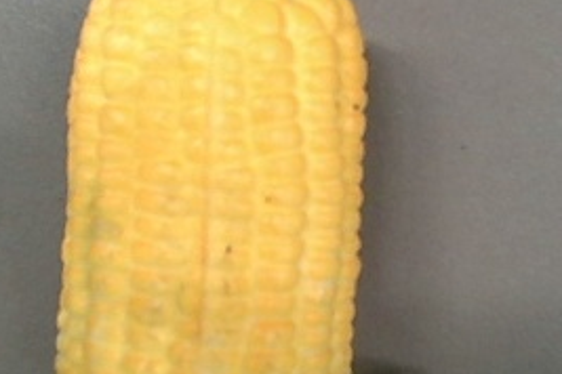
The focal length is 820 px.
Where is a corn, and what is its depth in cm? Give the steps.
Location: (219, 76)
Edge pixels: (63, 283), (351, 294)
Span in pixels = √((351 − 63)² + (294 − 283)²) = 288 px
Physical span ≈ 4.7 cm
Depth = focal length × physical span / span in pixels = 820 × 4.7 / 288 = 13.4 cm
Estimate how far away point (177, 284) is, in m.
0.122
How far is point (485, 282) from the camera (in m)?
0.168
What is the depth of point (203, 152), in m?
0.122
